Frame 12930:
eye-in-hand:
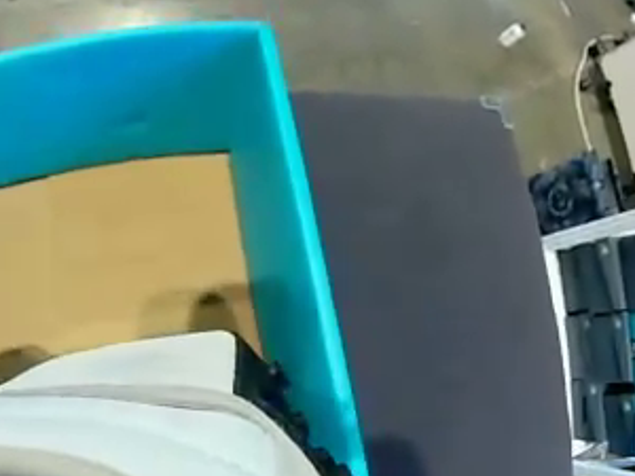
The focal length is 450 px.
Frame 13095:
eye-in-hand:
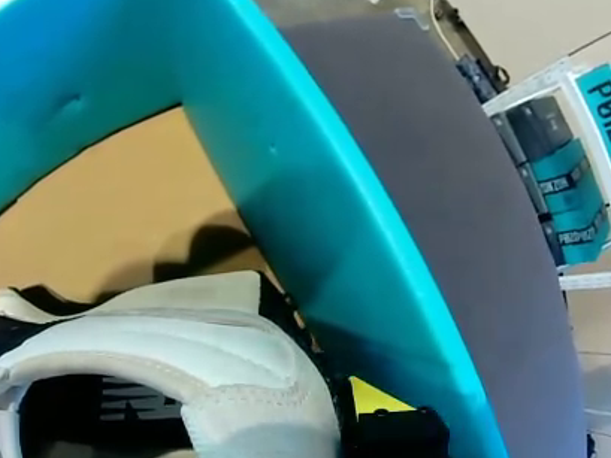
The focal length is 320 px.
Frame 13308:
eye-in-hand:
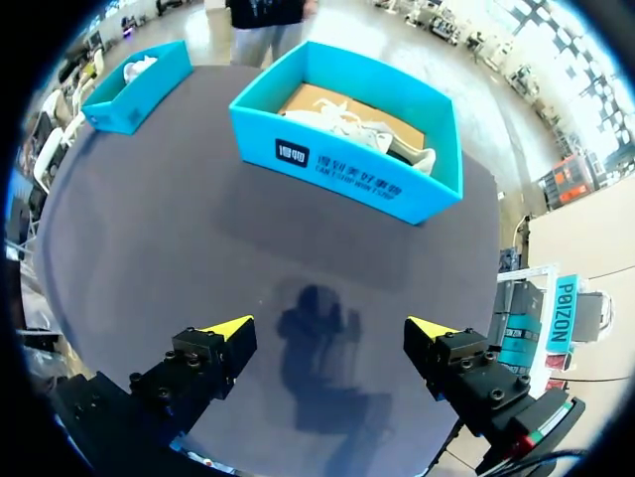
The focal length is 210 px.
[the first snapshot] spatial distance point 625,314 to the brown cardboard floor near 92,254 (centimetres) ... 129.7
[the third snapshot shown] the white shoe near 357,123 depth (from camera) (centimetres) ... 30.6
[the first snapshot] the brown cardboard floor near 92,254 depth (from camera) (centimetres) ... 29.9
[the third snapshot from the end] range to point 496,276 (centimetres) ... 41.6
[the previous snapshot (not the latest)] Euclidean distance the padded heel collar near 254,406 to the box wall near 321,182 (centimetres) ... 6.7
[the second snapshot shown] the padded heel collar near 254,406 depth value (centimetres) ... 6.1
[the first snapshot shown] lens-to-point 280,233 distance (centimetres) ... 24.3
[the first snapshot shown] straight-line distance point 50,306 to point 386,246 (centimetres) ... 27.7
